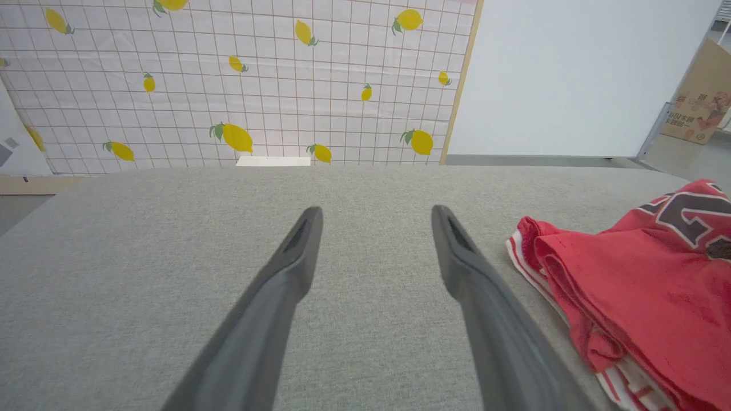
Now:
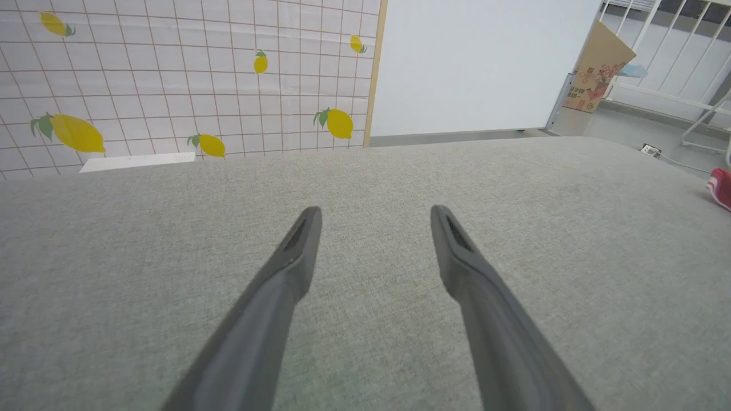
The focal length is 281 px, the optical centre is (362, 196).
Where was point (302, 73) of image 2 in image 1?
[396, 101]
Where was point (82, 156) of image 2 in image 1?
[237, 153]
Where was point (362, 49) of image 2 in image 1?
[448, 82]
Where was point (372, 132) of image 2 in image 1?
[449, 151]
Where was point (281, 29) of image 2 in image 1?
[385, 68]
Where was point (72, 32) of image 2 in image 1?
[246, 69]
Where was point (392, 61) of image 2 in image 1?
[474, 89]
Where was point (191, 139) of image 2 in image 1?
[309, 147]
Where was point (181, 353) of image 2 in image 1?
[360, 243]
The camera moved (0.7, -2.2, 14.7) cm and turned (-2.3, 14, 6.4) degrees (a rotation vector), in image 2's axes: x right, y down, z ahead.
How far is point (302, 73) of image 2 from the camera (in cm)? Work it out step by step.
Match in image 1: (396, 101)
Lens distortion: small
Without the rotation = (396, 101) rotated by (2.3, -14, -6.4) degrees = (315, 88)
Parallax in y = 88 - 73 = 15 px
Pixels from centre = 88 - 196 = -108 px
Depth = (focal length * move down - pixels from centre * move ahead) / parallax = (281 * (-2.2) - (-108) * 14.7) / 15 = (-618.2 - (-1587.6)) / 15 = 969.4 / 15 = 64.6 cm
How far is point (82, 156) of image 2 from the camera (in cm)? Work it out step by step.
Match in image 1: (237, 153)
Lens distortion: too large to triangulate
Depth: about 55.3 cm
